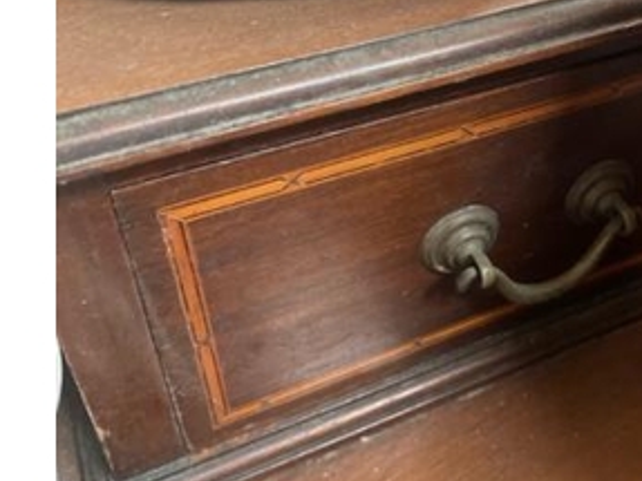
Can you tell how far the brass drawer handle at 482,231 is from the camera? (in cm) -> ~48.7 cm
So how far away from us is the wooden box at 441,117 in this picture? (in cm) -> ~45.0 cm
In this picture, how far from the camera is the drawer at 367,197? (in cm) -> ~45.9 cm
